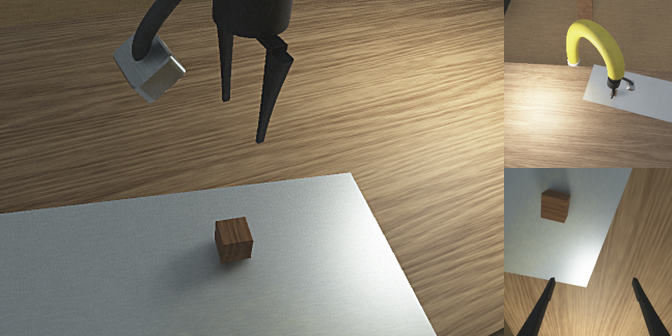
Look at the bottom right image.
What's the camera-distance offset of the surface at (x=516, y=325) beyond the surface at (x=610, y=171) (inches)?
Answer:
11
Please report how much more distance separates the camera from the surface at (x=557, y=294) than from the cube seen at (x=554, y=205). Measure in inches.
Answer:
7
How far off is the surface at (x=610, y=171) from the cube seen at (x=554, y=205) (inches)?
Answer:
4
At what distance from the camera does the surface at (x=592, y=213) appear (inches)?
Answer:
9
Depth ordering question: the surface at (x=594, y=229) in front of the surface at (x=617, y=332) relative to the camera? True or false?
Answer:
true
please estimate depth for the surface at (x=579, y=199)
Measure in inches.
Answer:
8
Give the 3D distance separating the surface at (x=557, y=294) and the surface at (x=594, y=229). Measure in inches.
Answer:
8
